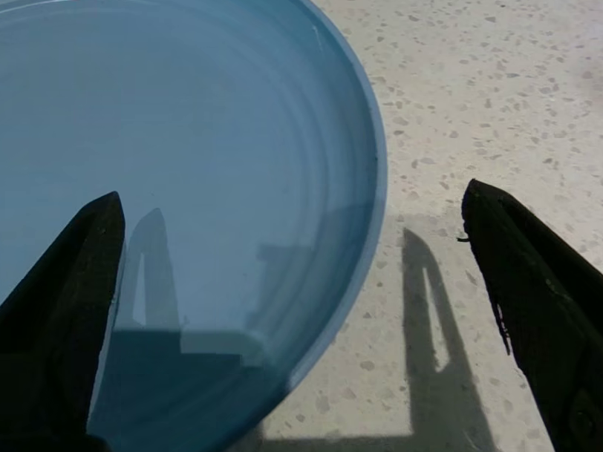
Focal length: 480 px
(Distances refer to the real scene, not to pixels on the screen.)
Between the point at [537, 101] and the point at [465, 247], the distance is 7.6cm.
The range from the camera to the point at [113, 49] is 18.0cm.
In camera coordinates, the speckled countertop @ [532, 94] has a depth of 19.8cm.
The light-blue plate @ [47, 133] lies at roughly 16.5cm from the camera.
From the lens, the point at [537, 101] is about 19.6cm away.
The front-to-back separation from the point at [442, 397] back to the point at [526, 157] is 4.2cm.
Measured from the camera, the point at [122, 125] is 16.9cm away.
